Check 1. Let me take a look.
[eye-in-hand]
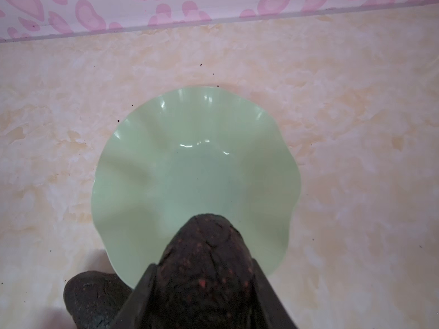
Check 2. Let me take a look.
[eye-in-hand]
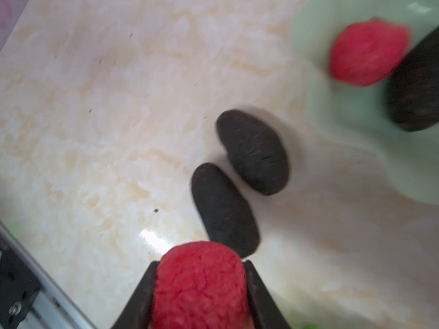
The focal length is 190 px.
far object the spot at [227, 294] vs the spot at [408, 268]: spot at [408, 268]
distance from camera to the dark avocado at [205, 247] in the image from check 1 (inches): 3.1
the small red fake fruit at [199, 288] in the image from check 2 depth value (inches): 2.7
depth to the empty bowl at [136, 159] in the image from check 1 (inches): 9.4
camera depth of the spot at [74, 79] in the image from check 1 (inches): 13.1
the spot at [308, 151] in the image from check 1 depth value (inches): 11.0
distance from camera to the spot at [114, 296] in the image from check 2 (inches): 8.6
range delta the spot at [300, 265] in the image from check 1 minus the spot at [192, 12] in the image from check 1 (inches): -5.8
